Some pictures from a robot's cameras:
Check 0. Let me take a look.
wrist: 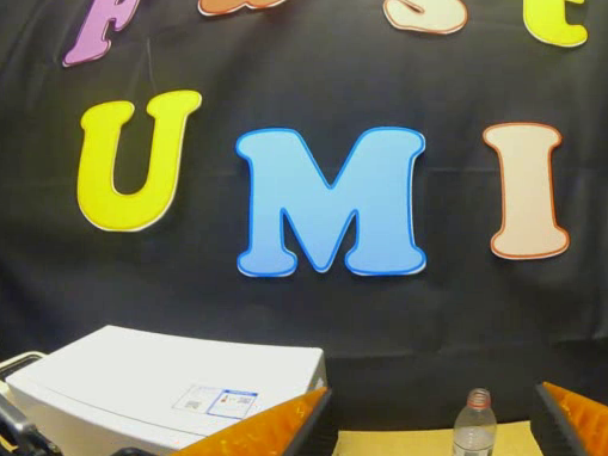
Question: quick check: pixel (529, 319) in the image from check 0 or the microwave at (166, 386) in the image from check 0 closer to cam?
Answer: The microwave at (166, 386) in the image from check 0.

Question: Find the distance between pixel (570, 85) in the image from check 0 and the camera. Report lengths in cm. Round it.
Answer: Roughly 60 cm.

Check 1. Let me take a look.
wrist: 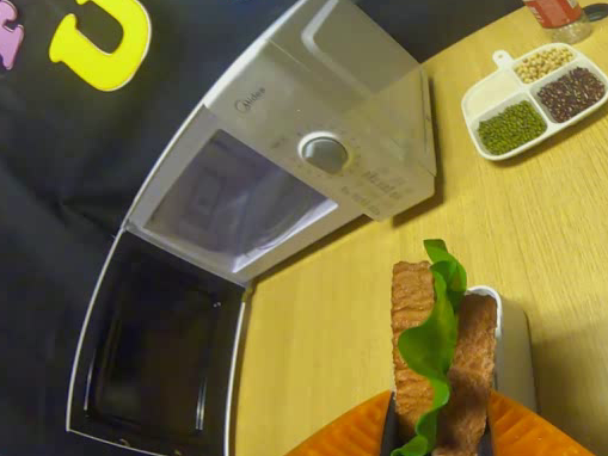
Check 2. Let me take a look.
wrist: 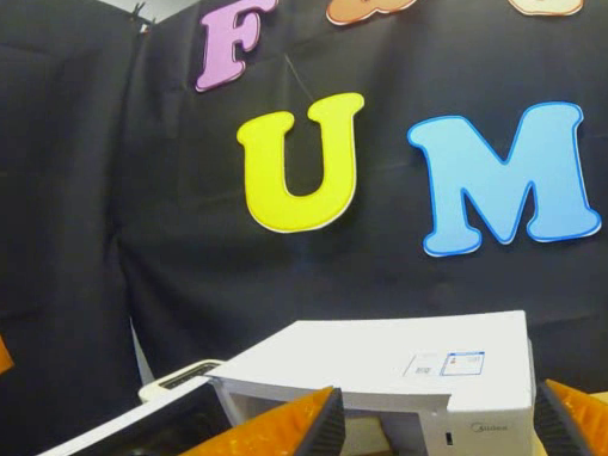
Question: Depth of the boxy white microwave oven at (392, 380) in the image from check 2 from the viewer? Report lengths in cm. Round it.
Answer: Roughly 38 cm.

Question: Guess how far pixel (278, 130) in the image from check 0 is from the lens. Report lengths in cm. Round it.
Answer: Roughly 70 cm.

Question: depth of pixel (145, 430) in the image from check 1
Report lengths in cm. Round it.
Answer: Roughly 45 cm.

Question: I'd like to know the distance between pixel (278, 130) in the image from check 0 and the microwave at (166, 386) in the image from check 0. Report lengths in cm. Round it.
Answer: Roughly 52 cm.

